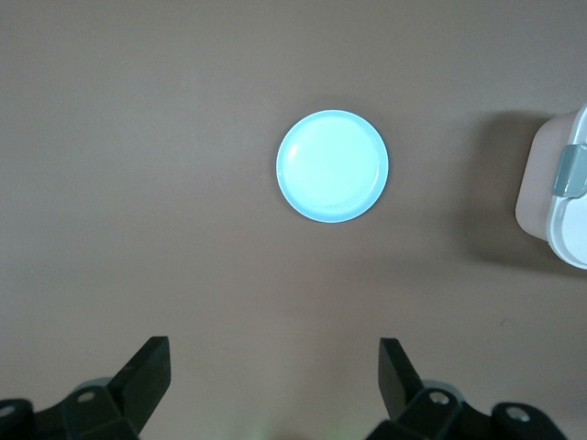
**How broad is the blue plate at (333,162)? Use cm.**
Roughly 18.6cm.

